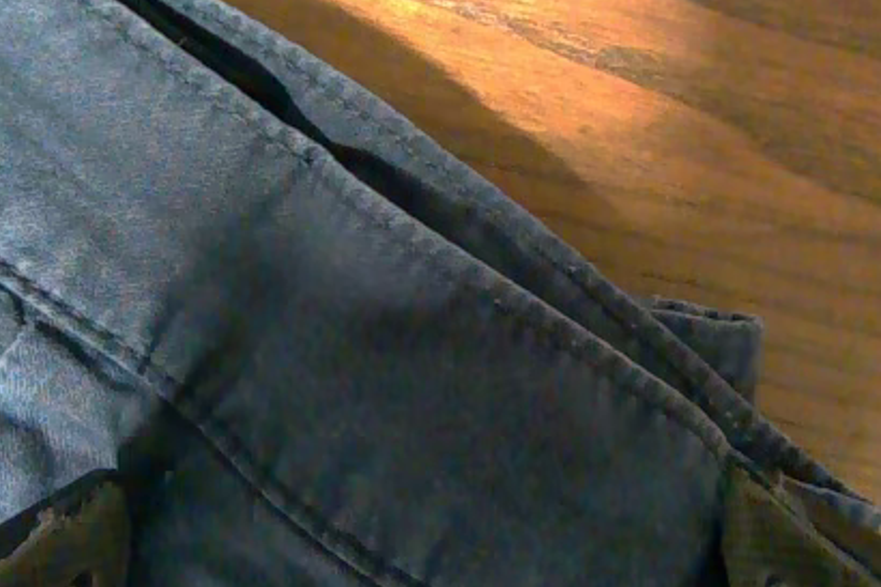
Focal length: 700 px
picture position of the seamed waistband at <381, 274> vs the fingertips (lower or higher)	higher
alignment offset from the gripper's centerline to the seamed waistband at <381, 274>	left: 5 mm, then up: 29 mm
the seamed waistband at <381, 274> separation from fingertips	35 mm
